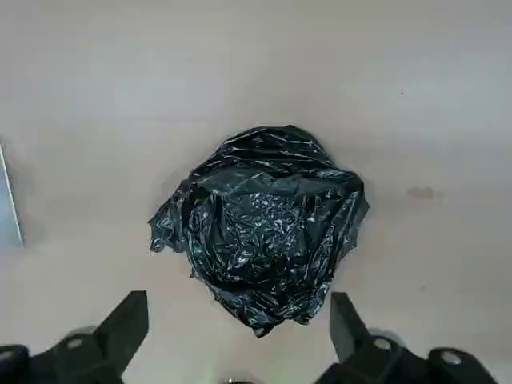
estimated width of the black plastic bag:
326 millimeters
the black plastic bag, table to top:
139 millimeters
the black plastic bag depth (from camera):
605 millimeters
